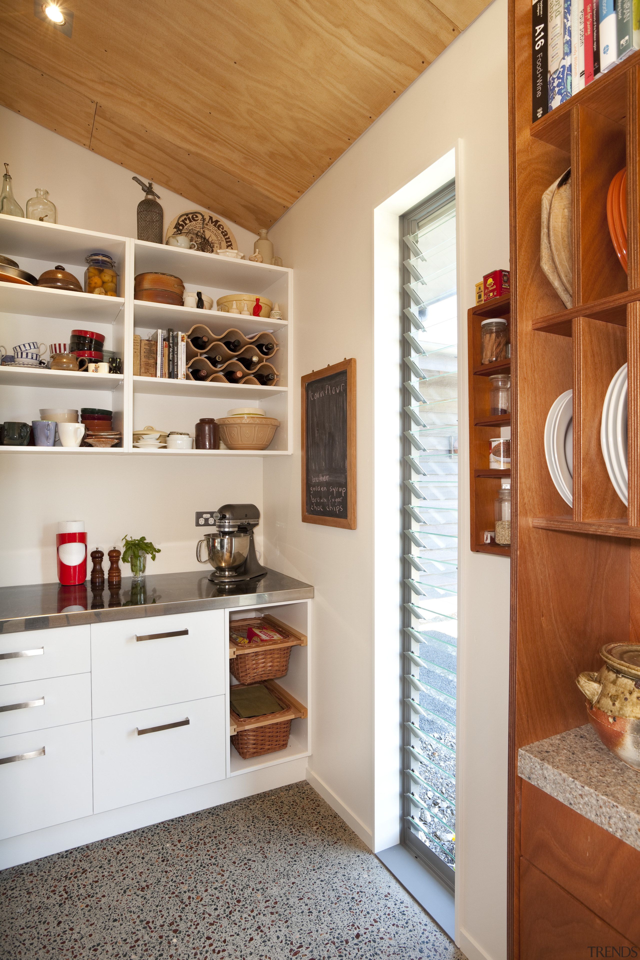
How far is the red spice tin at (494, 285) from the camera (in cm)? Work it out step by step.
Opposite edges: (508, 270), (483, 301)
Real size ≈ 10.1 cm
Size in pixels = √((508 − 483)² + (301 − 270)²) = 40 px
Focal length ≈ 540 px
Depth = focal length × real size ÷ size in pixels = 540 × 10.1 ÷ 40 = 136.3 cm
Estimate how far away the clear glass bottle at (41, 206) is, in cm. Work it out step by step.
Opposite edges: (41, 188), (41, 221)
Real size ≈ 13.7 cm
Size in pixels = 221 − 188 = 33 px
Depth = focal length × real size ÷ size in pixels = 540 × 13.7 ÷ 33 = 224.2 cm
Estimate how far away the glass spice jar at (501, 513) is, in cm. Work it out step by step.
Opposite edges: (502, 483), (502, 544)
Real size ≈ 15.8 cm
Size in pixels = 544 − 483 = 61 px
Depth = focal length × real size ÷ size in pixels = 540 × 15.8 ÷ 61 = 139.9 cm
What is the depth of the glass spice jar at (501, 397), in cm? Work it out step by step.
Opposite edges: (499, 374), (500, 414)
Real size ≈ 10.5 cm
Size in pixels = √((500 − 499)² + (414 − 374)²) = 40 px
Depth = focal length × real size ÷ size in pixels = 540 × 10.5 ÷ 40 = 141.8 cm
